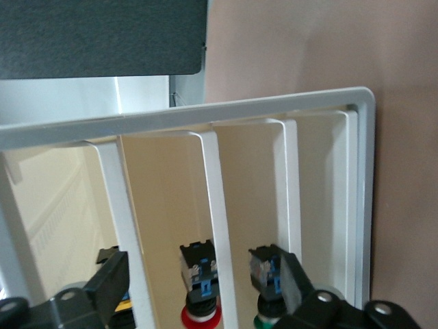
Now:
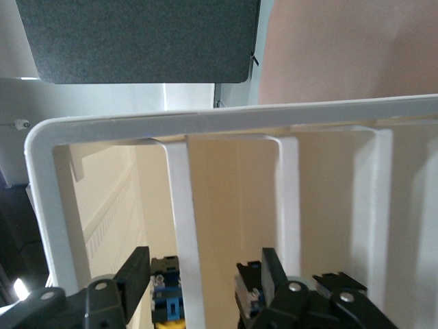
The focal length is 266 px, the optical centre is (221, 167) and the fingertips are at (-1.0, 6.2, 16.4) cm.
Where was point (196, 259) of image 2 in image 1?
[136, 244]
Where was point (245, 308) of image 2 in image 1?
[188, 283]
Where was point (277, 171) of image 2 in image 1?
[203, 161]
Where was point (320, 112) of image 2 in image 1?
[232, 109]
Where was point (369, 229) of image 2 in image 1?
[287, 205]
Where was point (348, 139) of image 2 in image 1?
[267, 130]
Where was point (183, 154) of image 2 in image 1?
[114, 153]
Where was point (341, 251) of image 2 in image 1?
[271, 226]
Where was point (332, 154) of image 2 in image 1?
[256, 143]
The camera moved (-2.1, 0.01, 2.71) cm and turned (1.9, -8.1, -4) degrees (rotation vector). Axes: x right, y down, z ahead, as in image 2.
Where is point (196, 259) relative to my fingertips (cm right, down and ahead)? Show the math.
In image 1: (136, 244)
Lens distortion: small
Corrected for the turn = (136, 244) rotated by (-1.9, 8.1, 4) degrees = (170, 246)
Parallax in x = 170 − 196 = -26 px
Pixels from centre = 170 − 221 = -51 px
Depth = (focal length × move right − pixels from centre × move ahead) / parallax = (266 × (-2.1) − (-51) × 2.71) / (-26) = (-558.6 − (-138.21)) / (-26) = -420.39 / (-26) = 16.2 cm
Right of the camera = (x − centre x) × depth / focal length = (196 − 221) × 16.2 / 266 = -1.5 cm
Down from the camera = (y − centre y) × depth / focal length = (259 − 167) × 16.2 / 266 = 5.6 cm
Offset = (right, down, depth) − fingertips = (-1.5, 5.6, 16.2) − (-1.0, 6.2, 16.4) = (-0.5, -0.6, -0.2) cm
Between the fingers? yes
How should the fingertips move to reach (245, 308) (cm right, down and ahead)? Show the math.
In image 1: (188, 283)
Lens distortion: small
Corrected for the turn = (188, 283) rotated by (-1.9, 8.1, 4) degrees = (217, 291)
Parallax in x = 217 − 245 = -28 px
Pixels from centre = 217 − 221 = -4 px
Depth = (focal length × move right − pixels from centre × move ahead) / parallax = (266 × (-2.1) − (-4) × 2.71) / (-28) = (-558.6 − (-10.84)) / (-28) = -547.76 / (-28) = 19.6 cm
Right of the camera = (x − centre x) × depth / focal length = (245 − 221) × 19.6 / 266 = 1.8 cm
Down from the camera = (y − centre y) × depth / focal length = (308 − 167) × 19.6 / 266 = 10.4 cm
Offset = (right, down, depth) − fingertips = (1.8, 10.4, 19.6) − (-1.0, 6.2, 16.4) = (2.8, 4.2, 3.2) cm
Between the fingers? no
